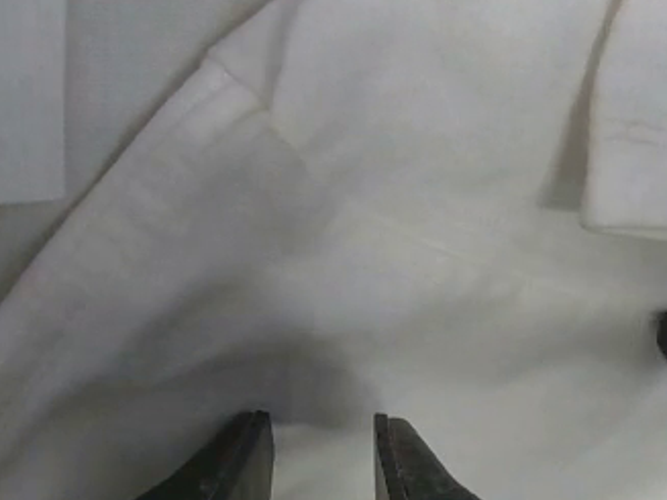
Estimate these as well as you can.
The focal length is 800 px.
What's the camera depth reading for pixel column 600, row 452?
(a) 0.140 m
(b) 0.203 m
(c) 0.294 m
(d) 0.426 m
(b) 0.203 m
Do you think pixel column 617, row 468 or pixel column 568, row 278 is closer to the camera?
(a) pixel column 617, row 468
(b) pixel column 568, row 278
(b) pixel column 568, row 278
Measure how much further back pixel column 274, row 382 is relative to pixel column 98, row 129.
(a) 0.034 m
(b) 0.003 m
(c) 0.016 m
(d) 0.007 m
(a) 0.034 m
Please estimate how far pixel column 617, row 468 lies from pixel column 600, row 452.
0.014 m
